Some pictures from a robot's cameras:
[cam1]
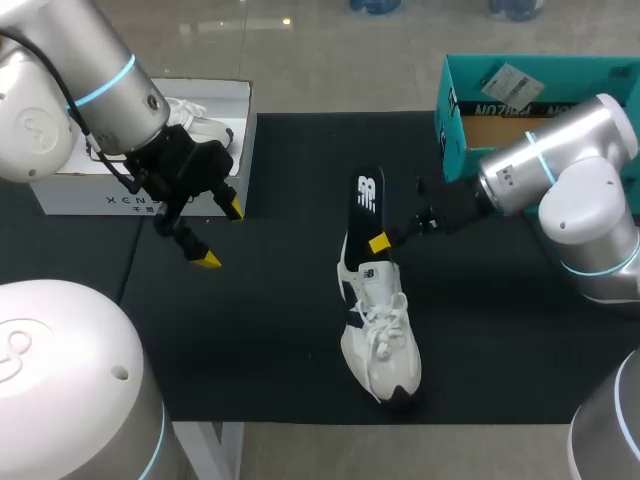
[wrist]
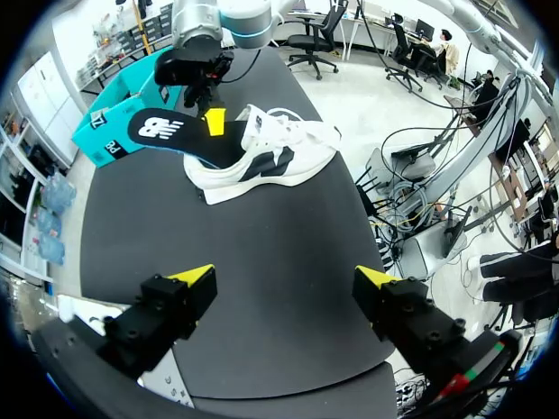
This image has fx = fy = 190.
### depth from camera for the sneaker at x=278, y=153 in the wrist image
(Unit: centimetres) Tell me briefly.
It's about 29.8 cm away.

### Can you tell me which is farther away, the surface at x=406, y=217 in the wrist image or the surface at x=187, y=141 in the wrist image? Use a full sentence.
The surface at x=406, y=217 in the wrist image lies farther out.

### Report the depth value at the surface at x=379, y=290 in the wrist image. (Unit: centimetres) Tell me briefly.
7.8 cm or so.

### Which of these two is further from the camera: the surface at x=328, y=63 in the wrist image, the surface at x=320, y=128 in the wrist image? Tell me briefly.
Looks like the surface at x=328, y=63 in the wrist image.

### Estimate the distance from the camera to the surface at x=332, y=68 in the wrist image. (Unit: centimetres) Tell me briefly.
Roughly 196.1 cm.

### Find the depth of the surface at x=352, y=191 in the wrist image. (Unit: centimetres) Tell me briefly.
Somewhere near 34.4 cm.

